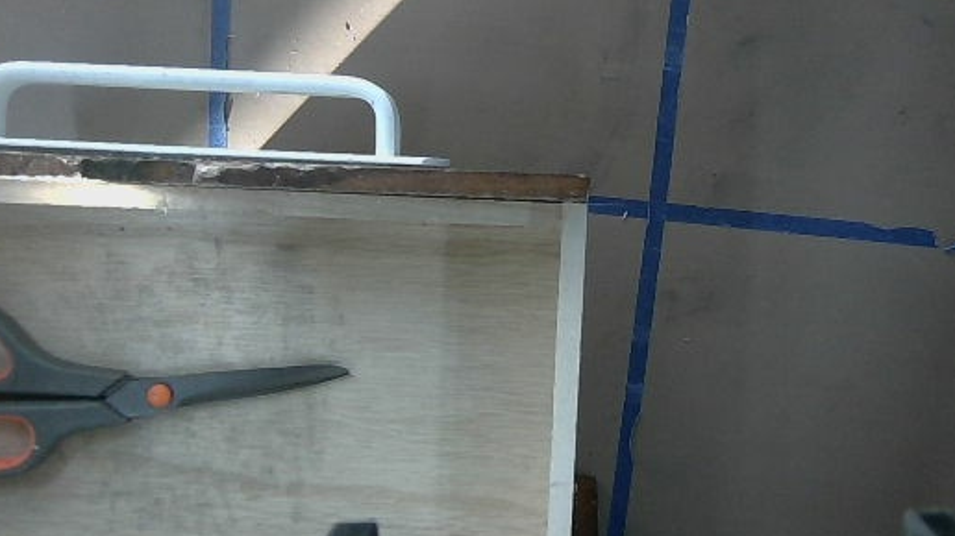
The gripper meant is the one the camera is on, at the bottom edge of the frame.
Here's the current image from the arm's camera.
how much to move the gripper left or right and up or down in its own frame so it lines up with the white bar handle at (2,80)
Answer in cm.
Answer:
left: 23.1 cm / up: 9.5 cm
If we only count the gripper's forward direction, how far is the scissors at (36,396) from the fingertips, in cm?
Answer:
19.8 cm
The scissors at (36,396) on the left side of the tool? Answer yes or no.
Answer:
yes
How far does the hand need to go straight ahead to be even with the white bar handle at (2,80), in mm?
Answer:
175 mm
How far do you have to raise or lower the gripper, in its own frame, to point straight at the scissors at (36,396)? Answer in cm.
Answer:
down: 3.7 cm
